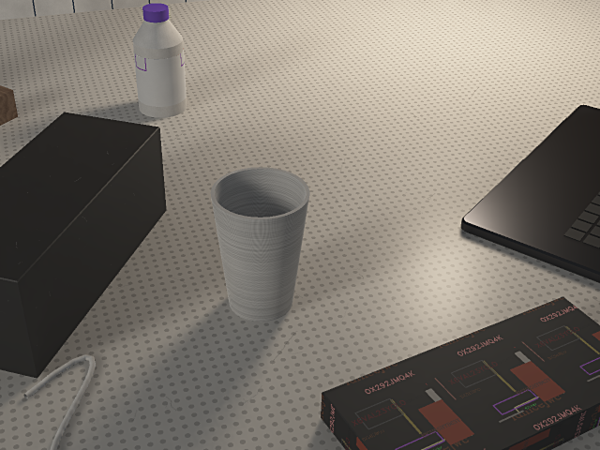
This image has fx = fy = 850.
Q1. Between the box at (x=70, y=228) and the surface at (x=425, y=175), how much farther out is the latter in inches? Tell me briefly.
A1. It's 10.4 inches farther away.

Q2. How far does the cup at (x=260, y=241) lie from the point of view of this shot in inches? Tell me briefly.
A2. Close to 26.4 inches.

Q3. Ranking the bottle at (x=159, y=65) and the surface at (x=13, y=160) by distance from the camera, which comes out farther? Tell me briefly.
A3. Looks like the bottle at (x=159, y=65).

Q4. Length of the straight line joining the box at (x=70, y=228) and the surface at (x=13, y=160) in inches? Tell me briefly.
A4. My estimate is 4.8 inches.

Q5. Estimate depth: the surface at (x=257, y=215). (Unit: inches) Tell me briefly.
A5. About 29.2 inches from the camera.

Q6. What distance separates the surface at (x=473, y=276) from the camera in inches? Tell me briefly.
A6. About 31.2 inches from the camera.

